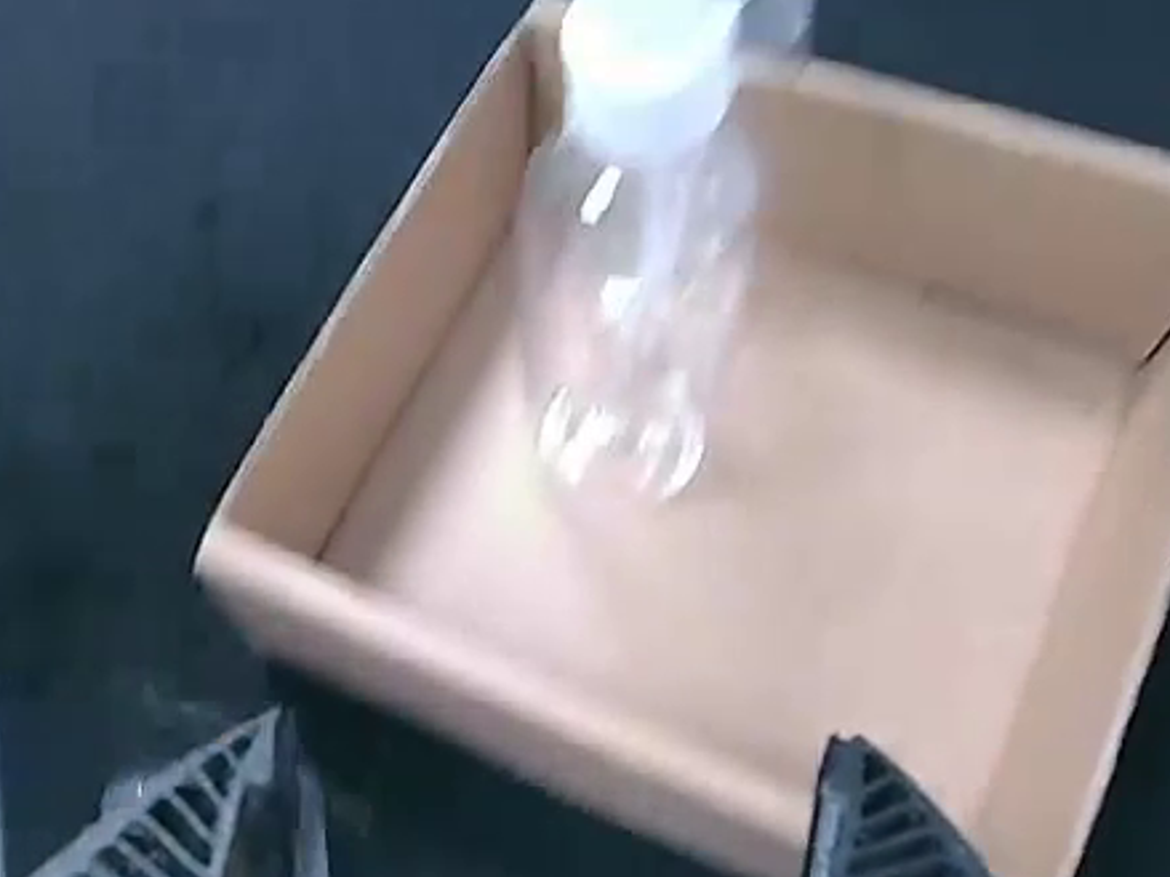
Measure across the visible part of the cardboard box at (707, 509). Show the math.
Physical size ≈ 15.7 cm
Opposite edges: (602, 813), (858, 73)
Apparent size = sqrt((858 - 602)^2 + (813 - 73)^2) = 783 px
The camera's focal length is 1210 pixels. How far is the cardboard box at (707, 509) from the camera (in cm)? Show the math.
Distance = focal length * physical size / apparent size = 1210 * 15.7 / 783 = 24.3 cm
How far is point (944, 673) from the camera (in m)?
0.242
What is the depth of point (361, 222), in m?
0.298
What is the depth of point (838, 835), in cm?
10.7
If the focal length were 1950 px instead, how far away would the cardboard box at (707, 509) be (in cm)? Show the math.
Distance = focal length * physical size / apparent size = 1950 * 15.7 / 783 = 39.1 cm
